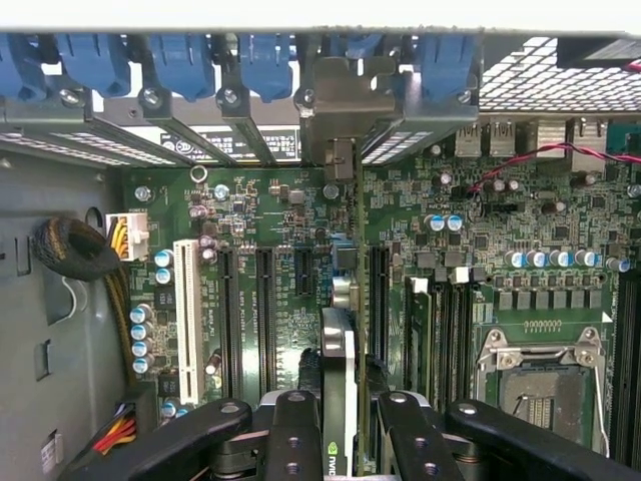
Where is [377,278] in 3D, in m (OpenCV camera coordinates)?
(0.031, 0.018, 0.214)

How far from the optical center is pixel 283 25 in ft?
0.21

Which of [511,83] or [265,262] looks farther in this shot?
[265,262]

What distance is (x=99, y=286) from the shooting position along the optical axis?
0.646 ft

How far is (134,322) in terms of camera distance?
0.21 metres

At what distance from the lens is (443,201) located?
0.21m

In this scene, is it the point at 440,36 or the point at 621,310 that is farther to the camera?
the point at 621,310

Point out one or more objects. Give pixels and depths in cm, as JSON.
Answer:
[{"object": "blue retaining clips", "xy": [265, 60], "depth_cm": 8.9}, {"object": "gpu", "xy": [339, 351], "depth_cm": 13.1}, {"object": "empty processor socket", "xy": [541, 391], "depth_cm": 22.5}]

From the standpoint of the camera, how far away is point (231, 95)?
101mm

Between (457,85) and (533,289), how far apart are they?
0.17 meters

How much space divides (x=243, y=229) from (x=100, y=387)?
107mm

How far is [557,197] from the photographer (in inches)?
8.57

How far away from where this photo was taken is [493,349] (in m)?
0.22

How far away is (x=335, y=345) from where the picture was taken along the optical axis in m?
0.13

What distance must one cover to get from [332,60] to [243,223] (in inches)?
4.99

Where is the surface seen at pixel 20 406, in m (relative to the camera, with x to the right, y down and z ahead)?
(-0.110, 0.060, 0.144)

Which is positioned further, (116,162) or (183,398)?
(183,398)

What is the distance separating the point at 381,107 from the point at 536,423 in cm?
21.7
